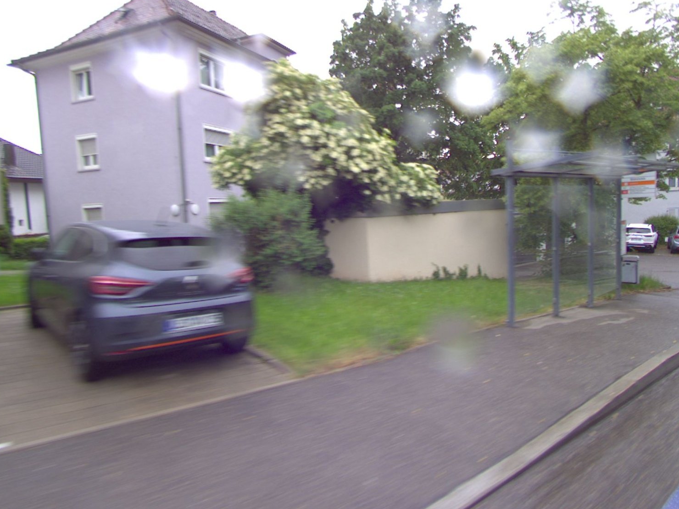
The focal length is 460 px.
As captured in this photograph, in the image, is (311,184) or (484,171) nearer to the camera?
(311,184)

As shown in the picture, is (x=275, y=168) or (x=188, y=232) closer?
(x=188, y=232)

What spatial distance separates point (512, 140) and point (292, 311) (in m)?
3.98

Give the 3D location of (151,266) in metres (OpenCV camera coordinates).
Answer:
(-1.70, 0.10, 4.14)

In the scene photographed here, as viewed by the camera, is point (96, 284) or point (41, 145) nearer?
point (96, 284)

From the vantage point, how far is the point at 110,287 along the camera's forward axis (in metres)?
4.01

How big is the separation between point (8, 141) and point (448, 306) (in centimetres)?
4219

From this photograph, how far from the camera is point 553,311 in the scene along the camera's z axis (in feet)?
26.5

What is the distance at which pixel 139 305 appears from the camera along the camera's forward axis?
4.05 meters

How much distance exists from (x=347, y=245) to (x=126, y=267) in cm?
721

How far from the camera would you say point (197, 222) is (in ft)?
17.4

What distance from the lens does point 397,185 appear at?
10.2 metres

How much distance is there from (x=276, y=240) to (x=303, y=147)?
7.58 ft

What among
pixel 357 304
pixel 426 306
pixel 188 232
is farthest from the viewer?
pixel 426 306

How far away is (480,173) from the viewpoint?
32656mm

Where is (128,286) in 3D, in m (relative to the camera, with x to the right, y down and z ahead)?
(-1.86, 0.27, 4.05)

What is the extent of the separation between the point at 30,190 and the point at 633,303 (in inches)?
1540

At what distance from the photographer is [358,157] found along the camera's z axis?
30.2 ft

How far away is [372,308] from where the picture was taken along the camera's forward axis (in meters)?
6.65

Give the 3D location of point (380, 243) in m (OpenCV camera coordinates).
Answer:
(0.95, -0.25, 10.49)

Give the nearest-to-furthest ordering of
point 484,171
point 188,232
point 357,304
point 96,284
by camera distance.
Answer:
point 96,284
point 188,232
point 357,304
point 484,171

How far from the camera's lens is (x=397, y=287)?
8.75 meters

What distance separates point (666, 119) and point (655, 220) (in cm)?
2315
